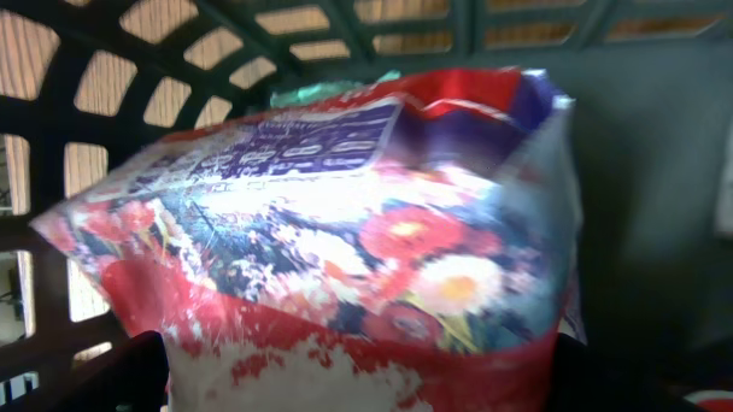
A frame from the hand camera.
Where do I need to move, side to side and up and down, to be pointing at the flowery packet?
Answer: left 0.2 cm; up 3.8 cm
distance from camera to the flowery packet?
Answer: 7.0 cm
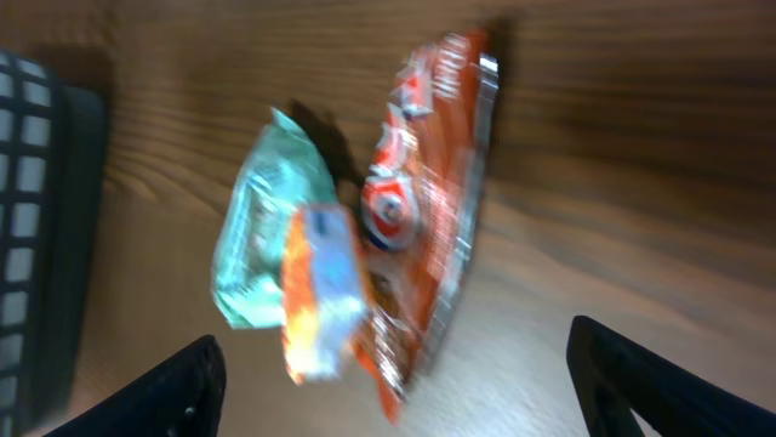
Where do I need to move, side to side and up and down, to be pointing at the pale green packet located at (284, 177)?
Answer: left 4.8 cm; up 1.1 cm
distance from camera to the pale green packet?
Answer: 18.6 cm
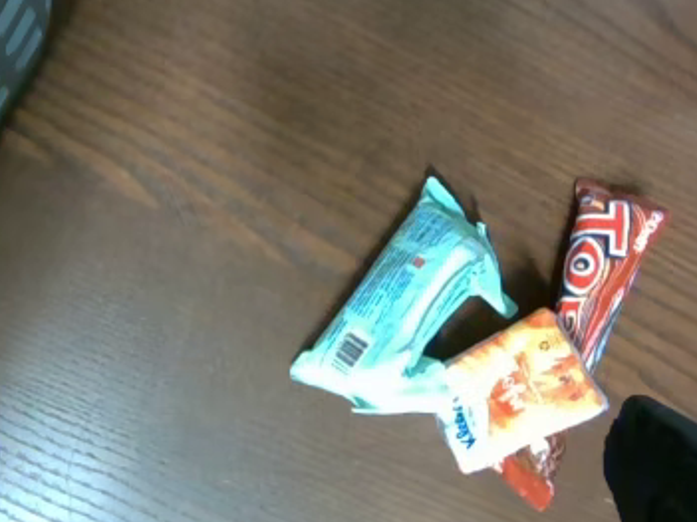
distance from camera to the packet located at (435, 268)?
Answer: 31.5 cm
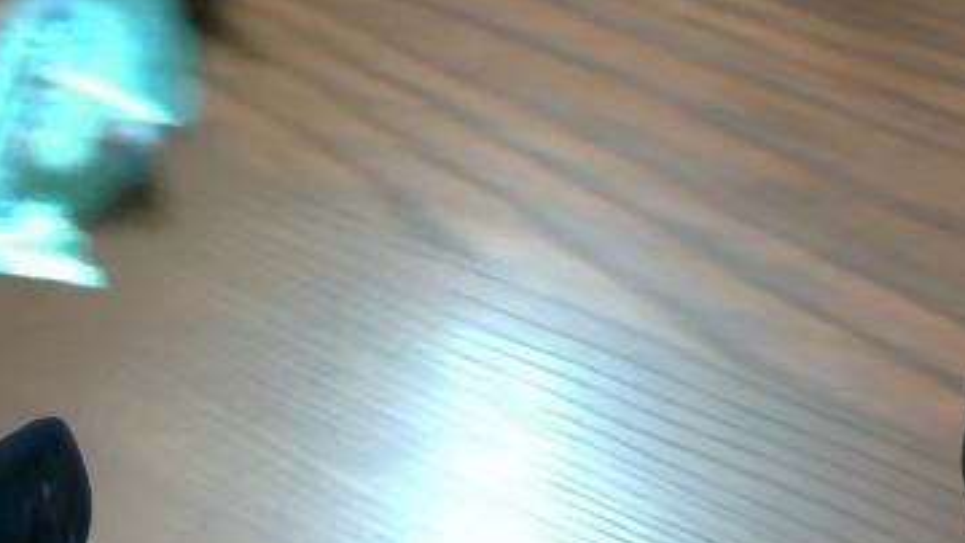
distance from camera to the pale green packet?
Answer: 23.3 cm
